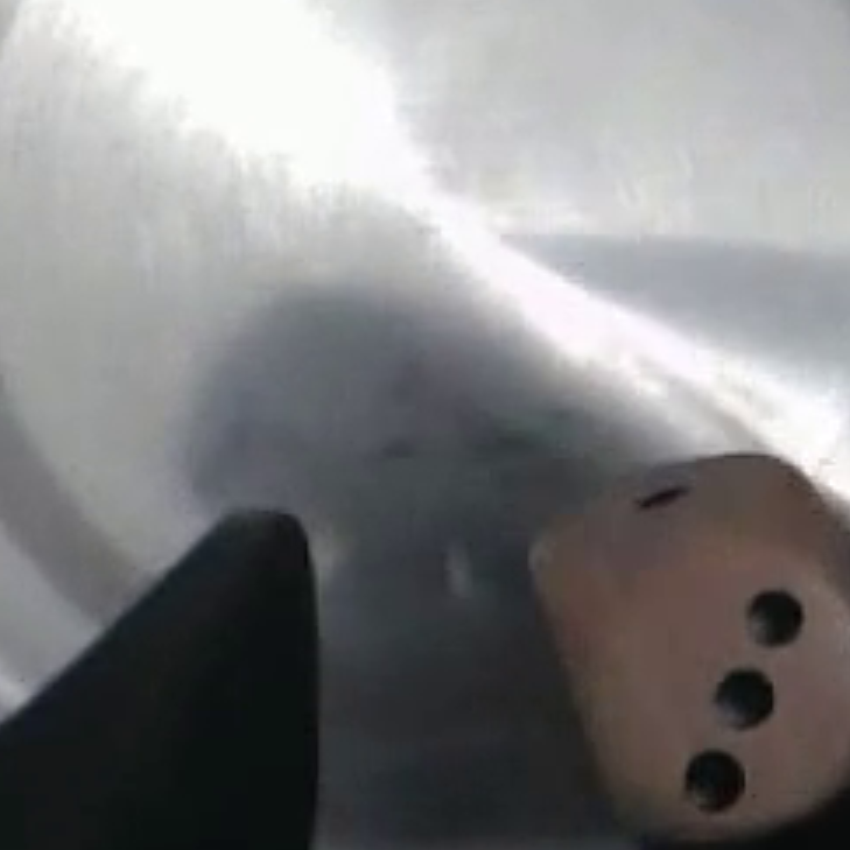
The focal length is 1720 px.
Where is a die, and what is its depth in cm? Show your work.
Position in the image: (704, 585)
Edge pixels: (665, 469), (787, 823)
Size in pixels = √((787 − 665)² + (823 − 469)²) = 374 px
Actual size ≈ 3.6 cm
Distance from the camera = focal length × actual size ÷ size in pixels = 1720 × 3.6 ÷ 374 = 16.6 cm
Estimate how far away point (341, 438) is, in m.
0.188
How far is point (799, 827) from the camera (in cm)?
17.0
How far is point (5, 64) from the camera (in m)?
0.189
